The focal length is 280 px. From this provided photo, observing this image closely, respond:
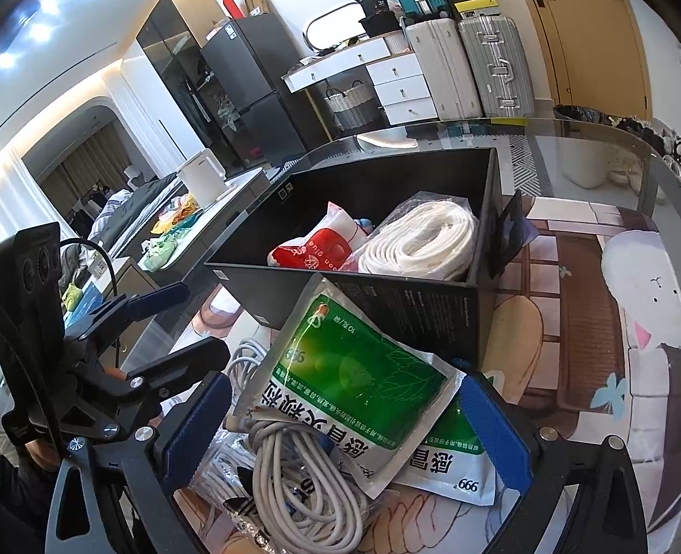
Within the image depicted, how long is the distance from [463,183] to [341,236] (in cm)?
9.2

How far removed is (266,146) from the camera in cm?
228.6

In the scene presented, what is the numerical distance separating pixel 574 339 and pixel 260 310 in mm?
208

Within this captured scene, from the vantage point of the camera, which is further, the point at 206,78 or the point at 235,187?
the point at 206,78

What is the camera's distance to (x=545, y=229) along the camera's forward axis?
0.174m

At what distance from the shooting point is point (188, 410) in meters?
0.074

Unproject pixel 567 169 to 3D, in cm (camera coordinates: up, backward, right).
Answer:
(13.0, -22.4, 25.8)

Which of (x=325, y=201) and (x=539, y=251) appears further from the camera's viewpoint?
(x=325, y=201)

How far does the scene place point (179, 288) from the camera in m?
0.200

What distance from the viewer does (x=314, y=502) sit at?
94 millimetres

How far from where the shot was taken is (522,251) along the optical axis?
0.171 metres

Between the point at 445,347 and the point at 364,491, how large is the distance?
0.246 feet

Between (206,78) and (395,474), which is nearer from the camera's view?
(395,474)

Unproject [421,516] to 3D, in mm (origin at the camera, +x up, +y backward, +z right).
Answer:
(-109, -88, 37)

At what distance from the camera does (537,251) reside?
0.540 feet

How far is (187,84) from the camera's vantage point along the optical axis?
78.68 inches

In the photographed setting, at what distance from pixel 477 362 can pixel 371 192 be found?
0.151 metres
